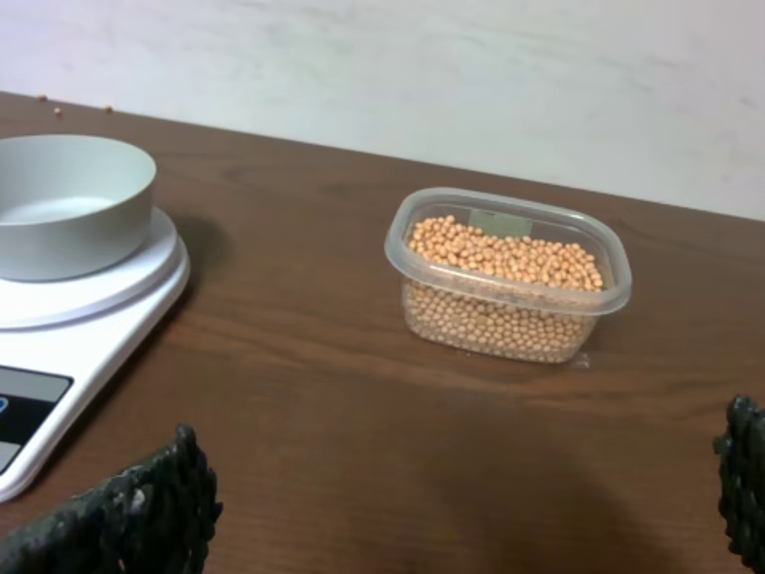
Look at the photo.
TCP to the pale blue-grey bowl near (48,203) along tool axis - 265mm
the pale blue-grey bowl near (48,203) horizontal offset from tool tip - 275mm to the left
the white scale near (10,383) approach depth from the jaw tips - 140mm
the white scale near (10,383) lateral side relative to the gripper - left
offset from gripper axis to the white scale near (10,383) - 223mm to the left, then 81mm down
